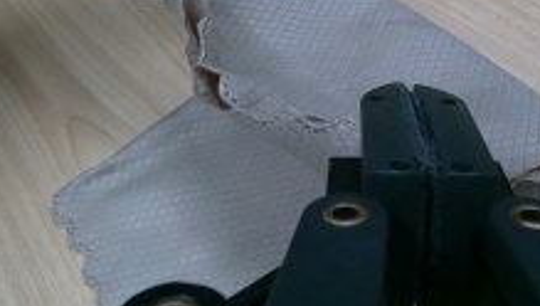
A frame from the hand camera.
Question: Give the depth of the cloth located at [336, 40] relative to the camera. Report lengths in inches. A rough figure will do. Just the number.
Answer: 7

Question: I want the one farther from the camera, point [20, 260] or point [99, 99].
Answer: point [99, 99]

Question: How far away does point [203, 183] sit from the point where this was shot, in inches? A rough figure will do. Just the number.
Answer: 8

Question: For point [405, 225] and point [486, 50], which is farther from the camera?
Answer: point [486, 50]

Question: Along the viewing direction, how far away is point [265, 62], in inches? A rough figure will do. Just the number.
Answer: 6

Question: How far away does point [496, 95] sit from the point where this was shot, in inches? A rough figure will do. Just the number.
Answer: 6

